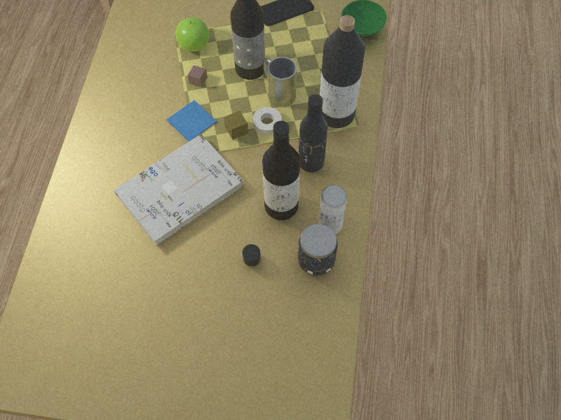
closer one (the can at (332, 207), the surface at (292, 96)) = can at (332, 207)
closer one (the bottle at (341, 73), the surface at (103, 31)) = bottle at (341, 73)
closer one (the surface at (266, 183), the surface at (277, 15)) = surface at (266, 183)
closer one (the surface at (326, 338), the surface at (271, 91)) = surface at (326, 338)
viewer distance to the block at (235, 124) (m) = 1.6
